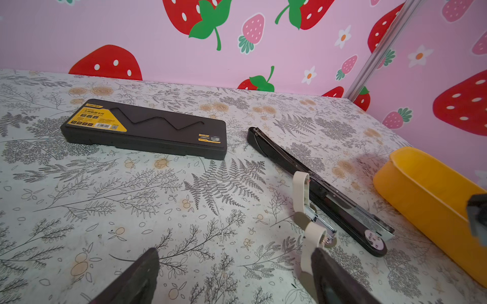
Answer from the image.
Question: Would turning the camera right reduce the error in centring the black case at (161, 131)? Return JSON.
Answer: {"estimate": "no"}

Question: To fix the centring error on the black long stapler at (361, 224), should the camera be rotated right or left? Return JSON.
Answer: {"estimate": "right"}

